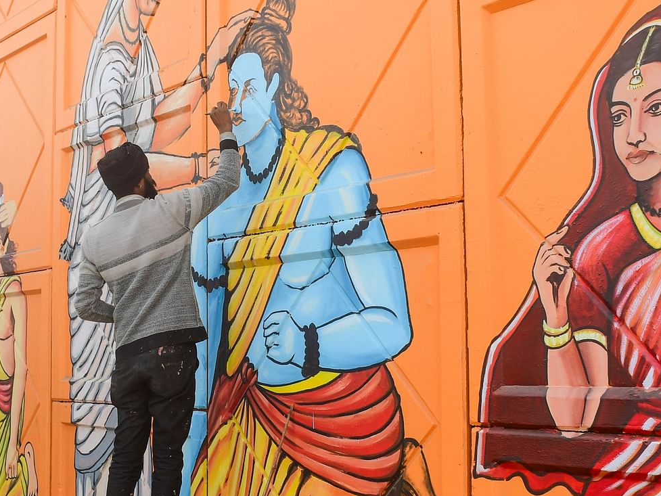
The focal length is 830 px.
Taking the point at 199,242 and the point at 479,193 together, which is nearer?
the point at 479,193

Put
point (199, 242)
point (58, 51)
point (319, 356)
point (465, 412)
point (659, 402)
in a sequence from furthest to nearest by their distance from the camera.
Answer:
1. point (58, 51)
2. point (199, 242)
3. point (319, 356)
4. point (465, 412)
5. point (659, 402)

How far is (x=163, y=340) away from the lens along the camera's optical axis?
4019 millimetres

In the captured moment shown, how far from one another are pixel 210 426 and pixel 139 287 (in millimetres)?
852

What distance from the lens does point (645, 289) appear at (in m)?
2.85

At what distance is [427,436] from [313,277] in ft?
2.95

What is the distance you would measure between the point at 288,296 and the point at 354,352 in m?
0.46

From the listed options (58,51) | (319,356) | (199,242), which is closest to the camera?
(319,356)

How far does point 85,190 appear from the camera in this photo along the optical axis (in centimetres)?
546

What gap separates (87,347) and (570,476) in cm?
337

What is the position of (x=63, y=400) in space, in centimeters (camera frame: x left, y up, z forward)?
(181, -104, 549)

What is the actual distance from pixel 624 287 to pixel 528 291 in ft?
1.13

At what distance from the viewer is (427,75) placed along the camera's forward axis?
11.5ft

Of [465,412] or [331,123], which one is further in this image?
[331,123]

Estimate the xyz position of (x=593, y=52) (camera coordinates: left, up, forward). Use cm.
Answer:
(-90, 68, 301)

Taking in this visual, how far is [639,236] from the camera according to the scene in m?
2.86

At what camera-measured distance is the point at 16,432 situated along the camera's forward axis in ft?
19.7

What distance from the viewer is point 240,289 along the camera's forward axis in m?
4.21

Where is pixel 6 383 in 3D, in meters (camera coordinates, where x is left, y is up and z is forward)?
(2.48, -1.04, 6.16)

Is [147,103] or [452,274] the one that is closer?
[452,274]

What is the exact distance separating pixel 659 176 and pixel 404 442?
1427mm

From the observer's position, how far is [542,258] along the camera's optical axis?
3.08m

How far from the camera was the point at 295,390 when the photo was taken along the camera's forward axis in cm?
391
